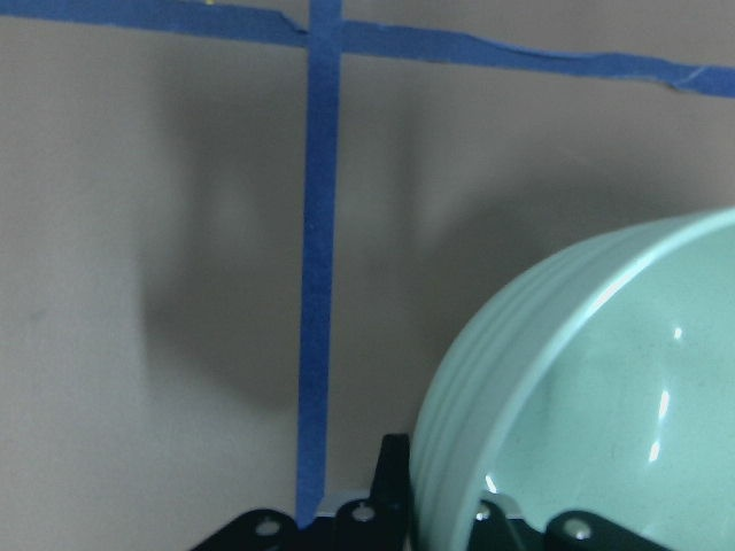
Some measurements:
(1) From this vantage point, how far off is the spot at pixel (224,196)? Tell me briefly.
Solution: 0.173 m, roughly.
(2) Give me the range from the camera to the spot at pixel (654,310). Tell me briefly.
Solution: About 0.177 m from the camera.
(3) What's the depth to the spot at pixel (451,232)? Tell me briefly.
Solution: Looks like 0.186 m.
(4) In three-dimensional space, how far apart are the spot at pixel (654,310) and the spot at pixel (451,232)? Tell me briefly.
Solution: Best guess: 0.072 m.
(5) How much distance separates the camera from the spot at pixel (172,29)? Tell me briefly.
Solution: Roughly 0.163 m from the viewpoint.
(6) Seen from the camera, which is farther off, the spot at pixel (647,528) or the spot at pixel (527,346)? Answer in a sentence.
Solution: The spot at pixel (647,528) lies farther out.
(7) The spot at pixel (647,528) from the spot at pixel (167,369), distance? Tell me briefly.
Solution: Somewhere around 0.175 m.
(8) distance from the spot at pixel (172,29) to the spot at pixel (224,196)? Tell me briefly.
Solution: Best guess: 0.053 m.
